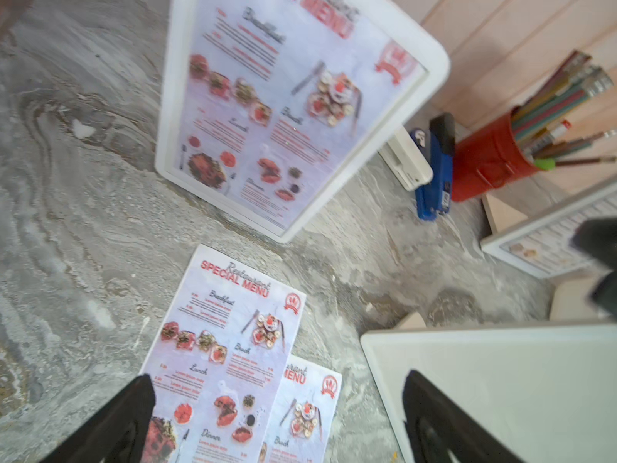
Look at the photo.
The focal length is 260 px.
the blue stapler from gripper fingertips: 15 inches
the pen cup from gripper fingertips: 17 inches
